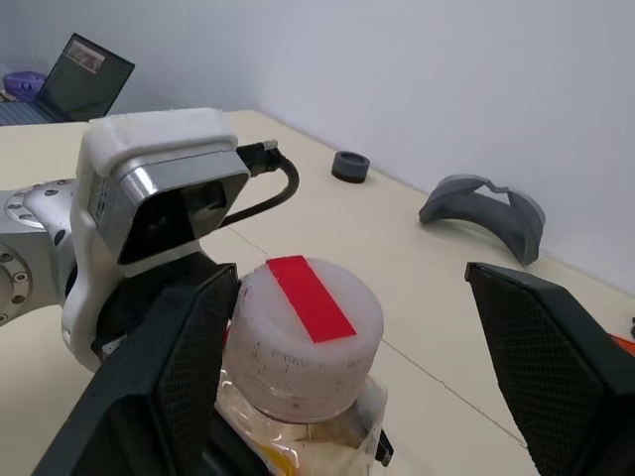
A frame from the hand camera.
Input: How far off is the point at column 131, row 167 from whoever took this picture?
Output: 10.8 centimeters
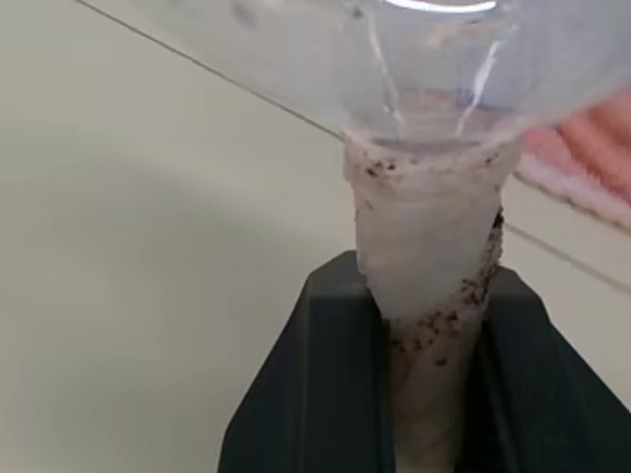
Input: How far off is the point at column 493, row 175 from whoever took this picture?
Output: 6.3 centimeters
